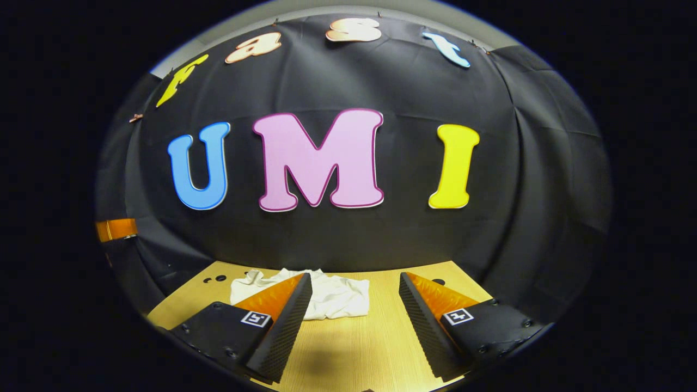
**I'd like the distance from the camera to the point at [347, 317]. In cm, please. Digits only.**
38.9

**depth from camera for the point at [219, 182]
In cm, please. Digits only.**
43.5

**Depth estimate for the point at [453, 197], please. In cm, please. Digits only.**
51.4

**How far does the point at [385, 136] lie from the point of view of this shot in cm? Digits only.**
45.0

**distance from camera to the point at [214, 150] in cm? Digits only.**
40.0

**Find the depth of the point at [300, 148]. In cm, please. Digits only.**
43.4

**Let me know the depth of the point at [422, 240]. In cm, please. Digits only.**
57.1

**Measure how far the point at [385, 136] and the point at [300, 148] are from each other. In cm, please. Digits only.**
23.4

